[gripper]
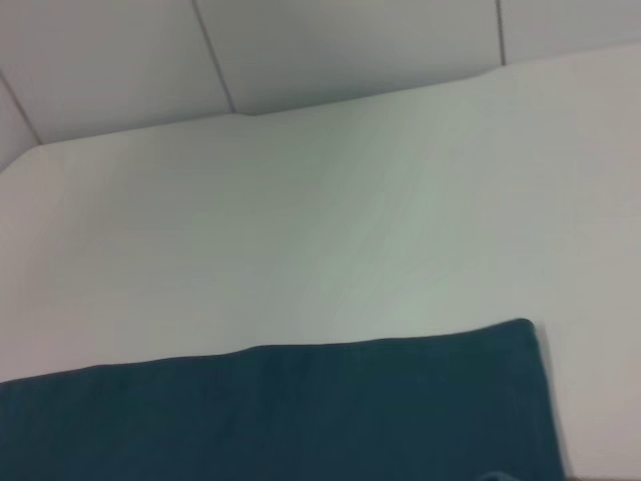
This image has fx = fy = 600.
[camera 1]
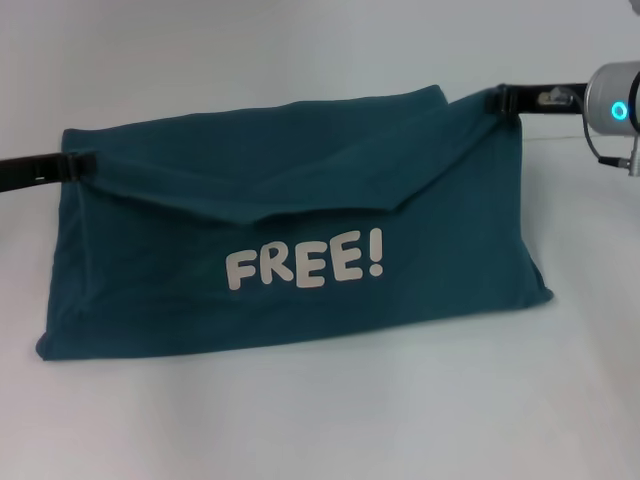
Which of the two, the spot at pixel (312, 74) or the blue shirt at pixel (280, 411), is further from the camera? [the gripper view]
spot at pixel (312, 74)
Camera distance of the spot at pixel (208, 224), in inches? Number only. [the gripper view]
26.4
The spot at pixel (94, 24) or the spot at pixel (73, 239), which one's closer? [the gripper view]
spot at pixel (73, 239)
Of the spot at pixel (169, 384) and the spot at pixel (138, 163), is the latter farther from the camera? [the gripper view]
yes
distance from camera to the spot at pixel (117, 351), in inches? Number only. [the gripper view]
21.0
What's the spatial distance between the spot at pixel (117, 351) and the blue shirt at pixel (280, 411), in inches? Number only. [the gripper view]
7.3
